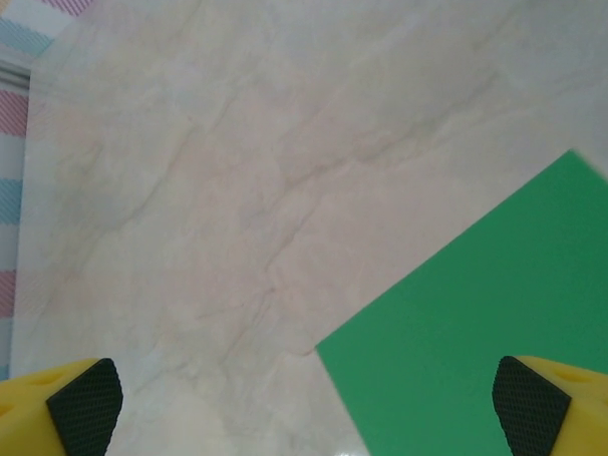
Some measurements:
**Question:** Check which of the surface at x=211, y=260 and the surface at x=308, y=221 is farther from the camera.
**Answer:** the surface at x=211, y=260

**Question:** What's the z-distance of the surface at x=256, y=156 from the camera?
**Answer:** 32.7 cm

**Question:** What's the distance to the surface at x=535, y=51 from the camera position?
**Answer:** 20.2 cm

